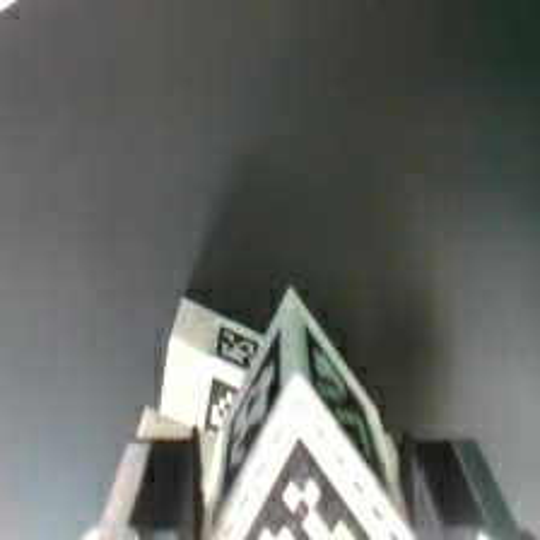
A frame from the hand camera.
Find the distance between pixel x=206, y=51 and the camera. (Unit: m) Roughly 0.176 m.
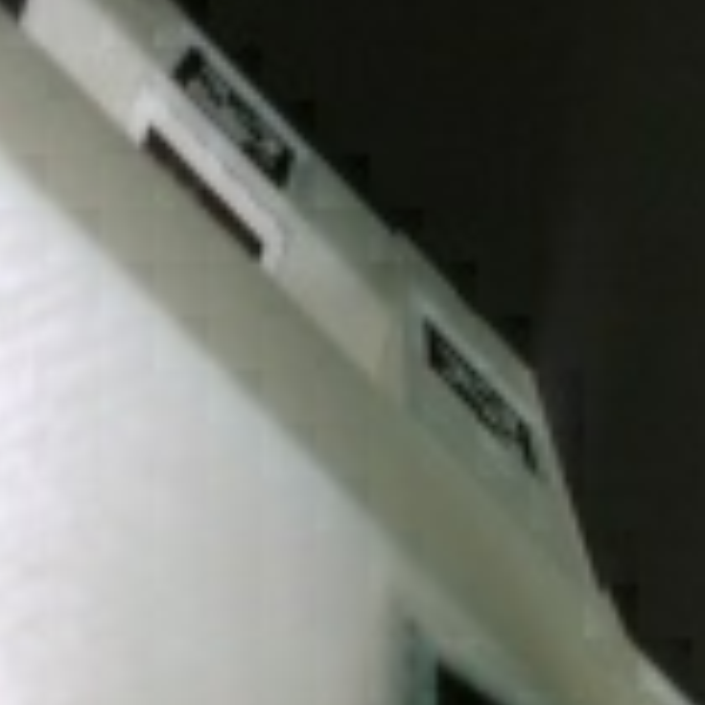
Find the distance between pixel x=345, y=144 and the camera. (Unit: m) Roughly 0.196 m.
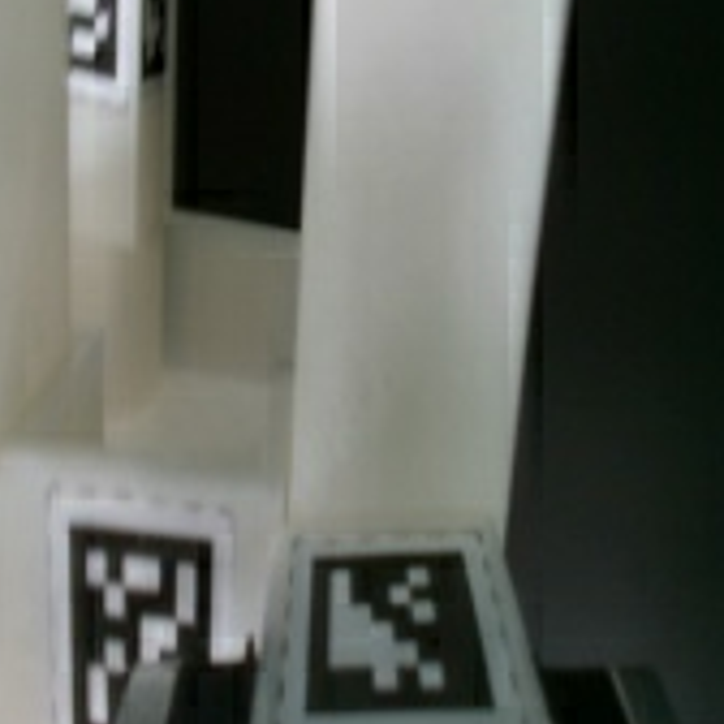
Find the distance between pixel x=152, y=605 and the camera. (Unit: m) Roughly 0.089 m.
